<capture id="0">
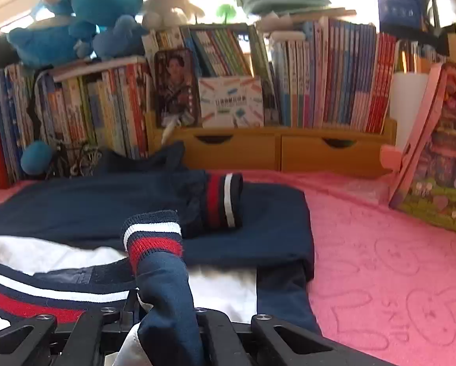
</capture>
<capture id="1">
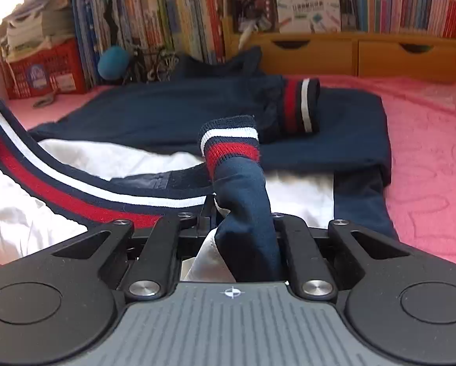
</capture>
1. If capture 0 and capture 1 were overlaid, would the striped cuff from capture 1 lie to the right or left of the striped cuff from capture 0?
right
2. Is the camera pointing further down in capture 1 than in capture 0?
yes
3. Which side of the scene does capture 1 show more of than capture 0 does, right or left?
left
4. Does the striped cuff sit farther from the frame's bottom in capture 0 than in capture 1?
no
